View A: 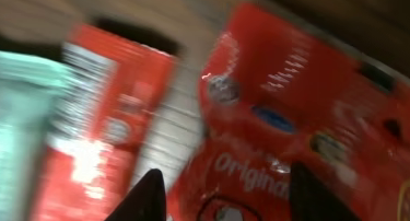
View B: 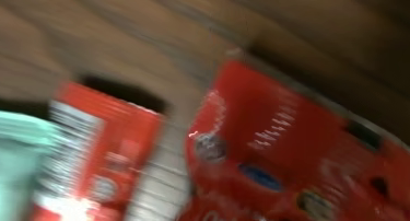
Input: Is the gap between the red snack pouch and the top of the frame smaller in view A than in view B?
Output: yes
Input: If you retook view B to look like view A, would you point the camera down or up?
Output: down
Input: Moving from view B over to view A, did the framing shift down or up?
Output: down
